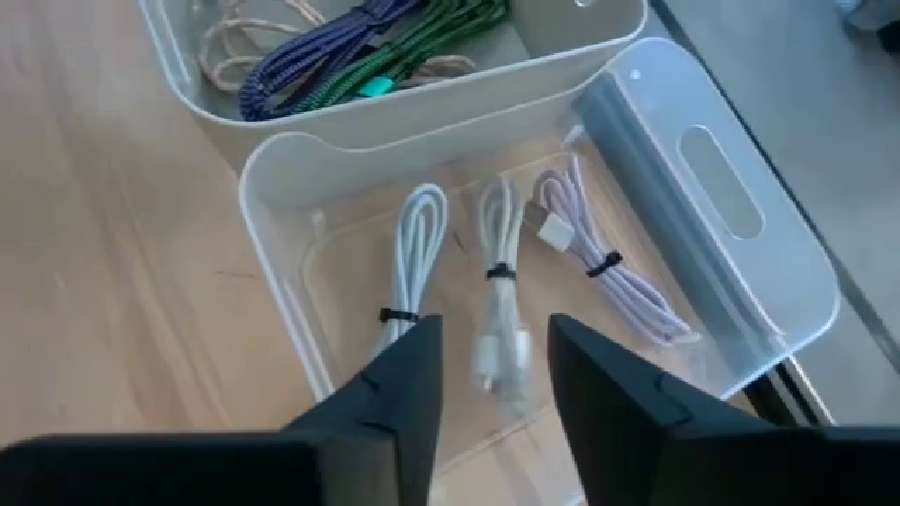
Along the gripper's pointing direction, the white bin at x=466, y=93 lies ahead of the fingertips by 85mm.
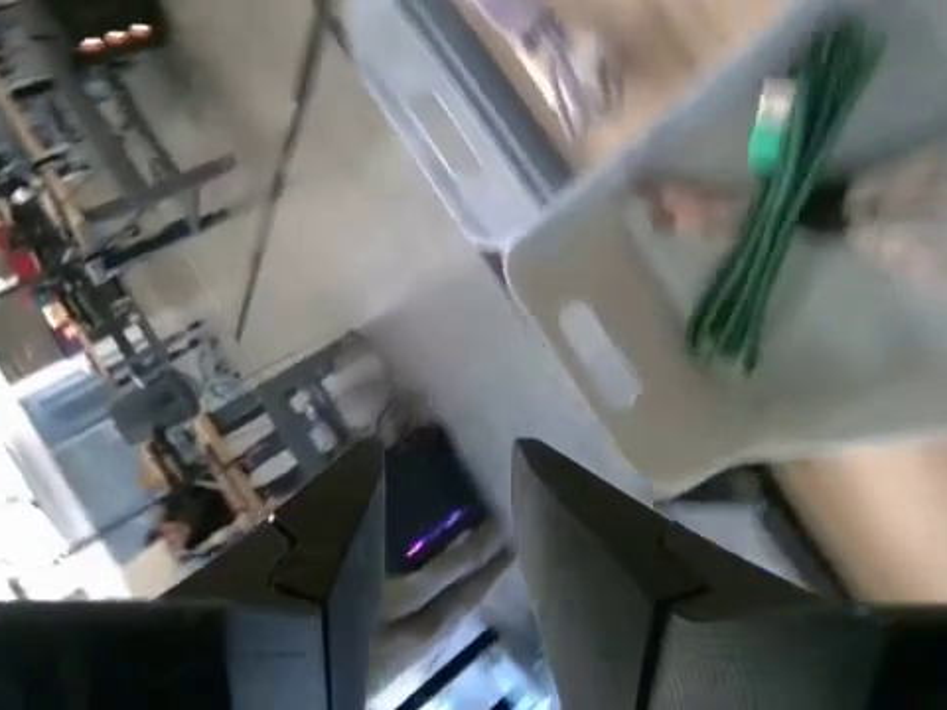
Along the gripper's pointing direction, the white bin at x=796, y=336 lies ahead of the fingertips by 188mm.
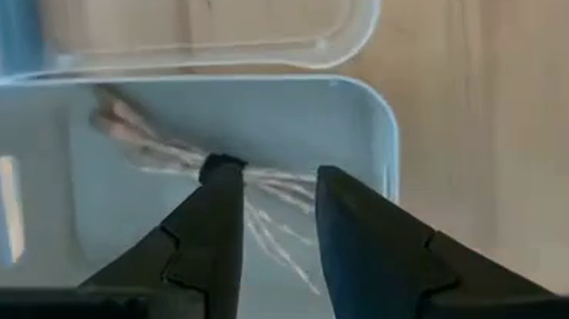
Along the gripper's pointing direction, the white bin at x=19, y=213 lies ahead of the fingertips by 134mm.
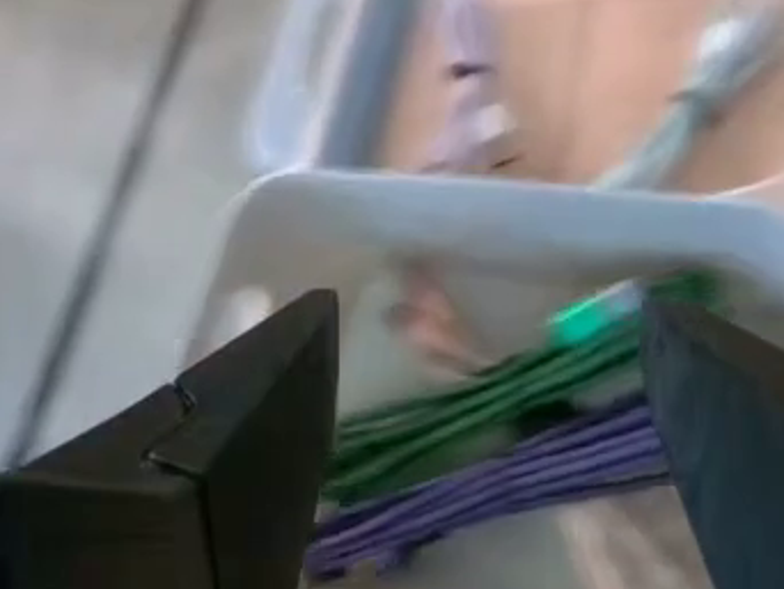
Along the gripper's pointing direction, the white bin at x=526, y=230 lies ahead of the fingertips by 133mm.
